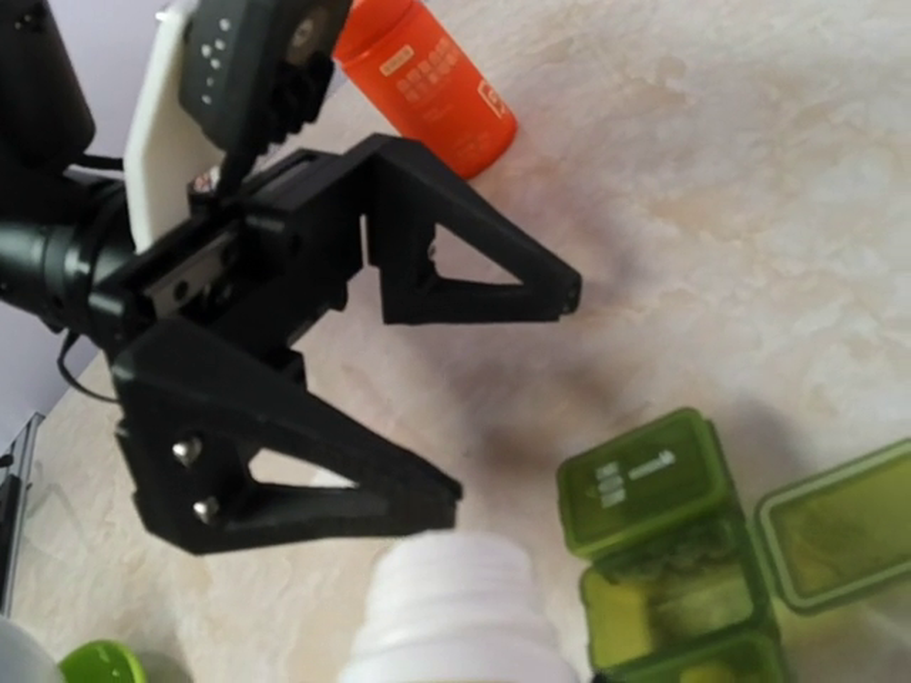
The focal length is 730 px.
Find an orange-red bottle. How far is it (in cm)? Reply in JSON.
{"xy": [396, 53], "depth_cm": 33.0}
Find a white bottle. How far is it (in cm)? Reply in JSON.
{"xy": [453, 604], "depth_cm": 8.7}
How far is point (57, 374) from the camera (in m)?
0.717
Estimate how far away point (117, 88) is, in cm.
64.7
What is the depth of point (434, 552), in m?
0.095
